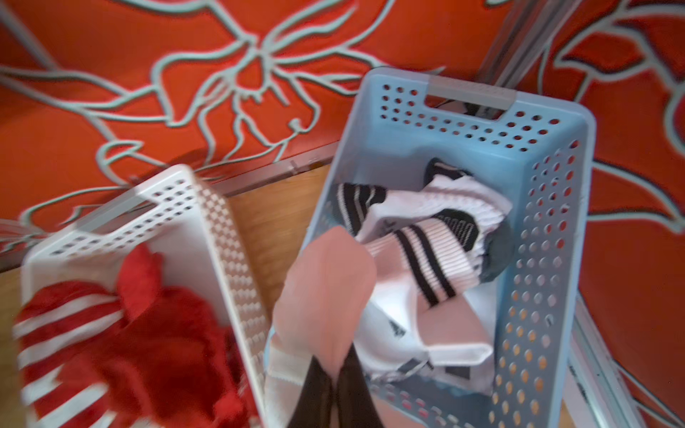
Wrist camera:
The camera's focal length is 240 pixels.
For this image, determine the depth of the blue perforated basket at (549, 207). Round it.
~9 in
How far does point (210, 216) lie from the point of view of this shot? Round it.
~10 in
What's the camera's distance to point (71, 181)? Round it.
~11 in
Estimate how far from the lens point (542, 155) is. Round it.
~10 in
Who is nearer to the camera, point (514, 149) or point (120, 242)?
point (514, 149)
Quick check: how far is point (210, 216) from the blue perforated basket at (549, 207)? Round it.
~13 in
Point (142, 228) is how far from the camera? Round it.
~12 in
